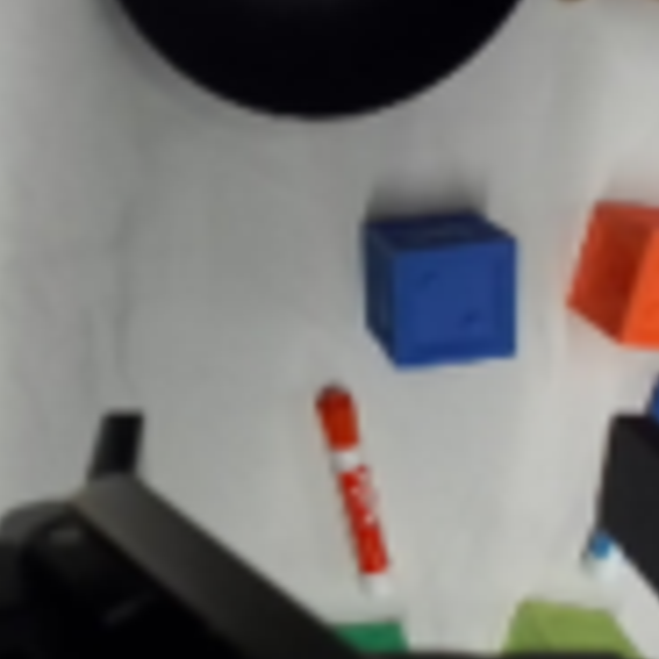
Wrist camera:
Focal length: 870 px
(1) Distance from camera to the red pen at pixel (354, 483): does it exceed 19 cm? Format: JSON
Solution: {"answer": true}
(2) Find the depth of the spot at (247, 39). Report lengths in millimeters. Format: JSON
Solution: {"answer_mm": 359}
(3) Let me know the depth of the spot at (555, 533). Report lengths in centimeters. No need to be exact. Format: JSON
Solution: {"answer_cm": 52}
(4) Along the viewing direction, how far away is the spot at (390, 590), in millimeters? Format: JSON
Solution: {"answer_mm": 513}
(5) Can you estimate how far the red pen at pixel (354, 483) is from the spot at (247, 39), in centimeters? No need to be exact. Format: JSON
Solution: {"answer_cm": 23}
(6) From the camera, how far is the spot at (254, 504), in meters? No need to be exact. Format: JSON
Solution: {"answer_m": 0.47}
